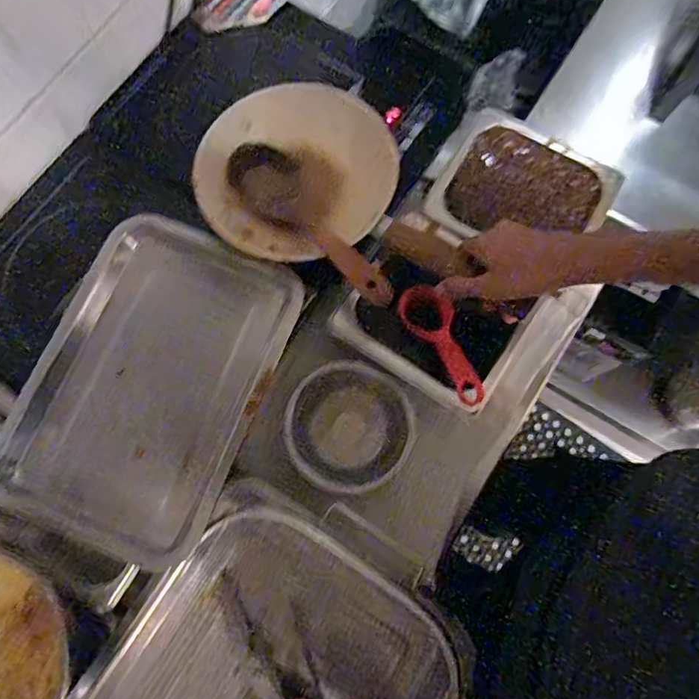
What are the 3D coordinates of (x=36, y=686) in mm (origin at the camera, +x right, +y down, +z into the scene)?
(-284, 306, 455)

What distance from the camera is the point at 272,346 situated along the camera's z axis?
54.8 cm

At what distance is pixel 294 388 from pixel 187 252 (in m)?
0.18

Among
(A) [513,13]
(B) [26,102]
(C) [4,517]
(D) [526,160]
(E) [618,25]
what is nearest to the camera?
(C) [4,517]

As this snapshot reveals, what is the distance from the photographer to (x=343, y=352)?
55.6cm

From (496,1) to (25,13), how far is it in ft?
3.10

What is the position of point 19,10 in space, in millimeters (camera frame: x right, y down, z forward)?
(-304, -311, 470)

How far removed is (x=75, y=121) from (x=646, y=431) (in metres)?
1.27

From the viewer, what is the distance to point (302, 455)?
53.9 cm

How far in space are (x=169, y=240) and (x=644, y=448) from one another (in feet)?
3.82

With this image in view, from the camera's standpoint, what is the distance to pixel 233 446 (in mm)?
523

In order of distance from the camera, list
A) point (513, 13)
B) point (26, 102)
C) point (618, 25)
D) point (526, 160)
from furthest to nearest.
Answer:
point (513, 13), point (618, 25), point (526, 160), point (26, 102)

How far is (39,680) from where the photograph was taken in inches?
18.03

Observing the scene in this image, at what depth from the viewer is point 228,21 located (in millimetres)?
644

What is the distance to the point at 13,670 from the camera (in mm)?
456

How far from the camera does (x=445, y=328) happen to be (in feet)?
1.76

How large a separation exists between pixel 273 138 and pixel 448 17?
0.79 m

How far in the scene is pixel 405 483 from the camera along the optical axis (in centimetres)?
54.3

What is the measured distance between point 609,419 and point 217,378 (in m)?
1.05

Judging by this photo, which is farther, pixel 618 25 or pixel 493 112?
pixel 618 25

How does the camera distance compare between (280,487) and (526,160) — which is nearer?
(280,487)

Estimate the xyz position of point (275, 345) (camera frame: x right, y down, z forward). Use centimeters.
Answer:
(-7.9, -0.4, 54.8)

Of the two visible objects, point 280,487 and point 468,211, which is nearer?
point 280,487
